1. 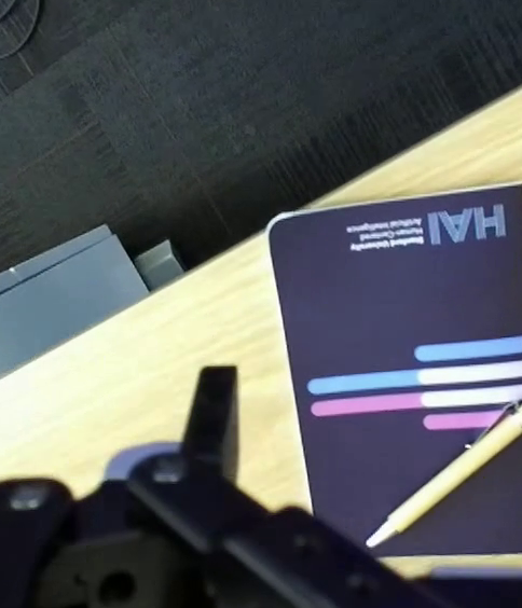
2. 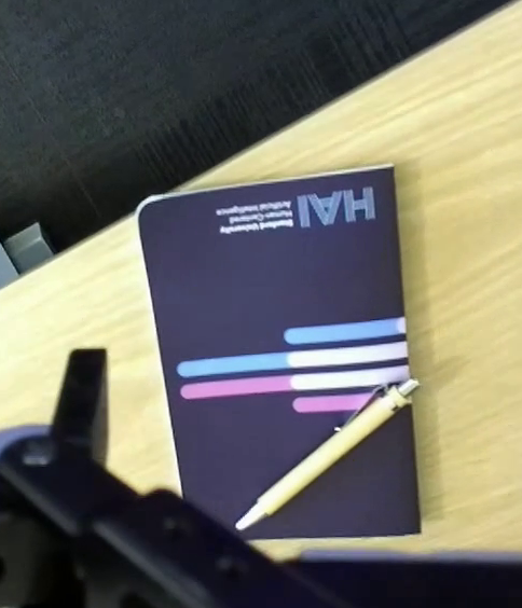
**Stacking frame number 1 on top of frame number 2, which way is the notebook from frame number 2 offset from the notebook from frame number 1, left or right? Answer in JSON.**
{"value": "left"}

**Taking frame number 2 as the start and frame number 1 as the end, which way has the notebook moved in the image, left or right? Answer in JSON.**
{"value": "right"}

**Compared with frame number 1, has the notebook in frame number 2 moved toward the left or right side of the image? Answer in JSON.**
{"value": "left"}

